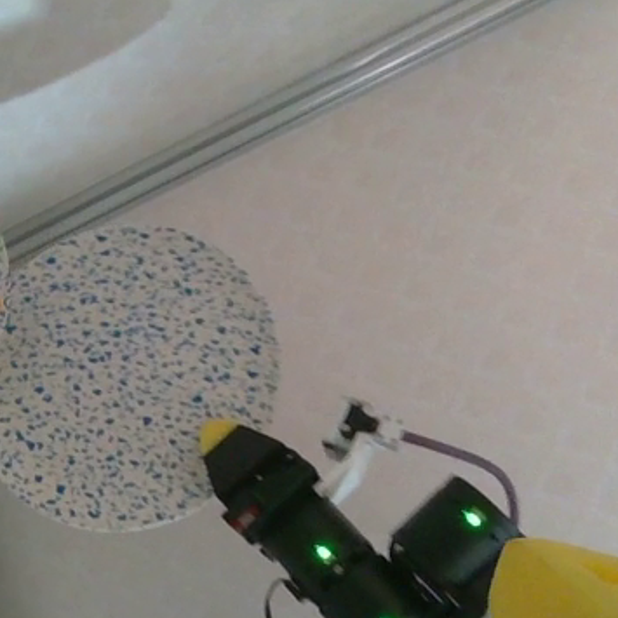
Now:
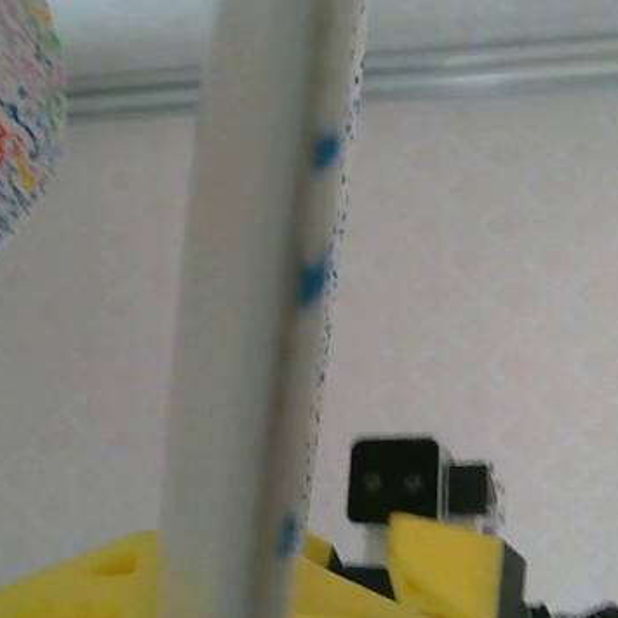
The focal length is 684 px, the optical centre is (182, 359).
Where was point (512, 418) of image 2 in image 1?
[486, 346]
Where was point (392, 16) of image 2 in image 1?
[240, 75]
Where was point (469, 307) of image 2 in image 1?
[408, 270]
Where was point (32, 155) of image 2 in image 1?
out of view
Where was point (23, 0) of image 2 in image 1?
out of view
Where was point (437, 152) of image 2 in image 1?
[330, 159]
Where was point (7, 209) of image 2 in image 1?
out of view
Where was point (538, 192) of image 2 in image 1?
[425, 156]
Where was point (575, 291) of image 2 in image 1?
[491, 221]
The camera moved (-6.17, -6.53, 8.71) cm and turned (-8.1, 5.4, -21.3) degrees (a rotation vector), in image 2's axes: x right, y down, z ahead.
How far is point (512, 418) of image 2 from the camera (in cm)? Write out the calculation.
Same point in image 1: (486, 346)
Lens distortion: small
With the camera's turn undone = (486, 346) rotated by (8.1, -5.4, 21.3) degrees = (415, 349)
Disparity in x = 415 - 512 = -97 px
Pixels from centre = 415 - 182 = 233 px
Depth = (focal length × move right - pixels from centre × move ahead) / disparity = (684 × (-6.17) - 233 × 8.71) / (-97) = (-4220.28 - 2029.43) / (-97) = -6249.71 / (-97) = 64.4 cm
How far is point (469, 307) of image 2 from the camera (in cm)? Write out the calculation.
Same point in image 1: (408, 270)
Lens distortion: small
With the camera's turn undone = (408, 270) rotated by (8.1, -5.4, 21.3) degrees = (378, 252)
Disparity in x = 378 - 469 = -91 px
Pixels from centre = 378 - 182 = 196 px
Depth = (focal length × move right - pixels from centre × move ahead) / disparity = (684 × (-6.17) - 196 × 8.71) / (-91) = (-4220.28 - 1707.16) / (-91) = -5927.44 / (-91) = 65.1 cm
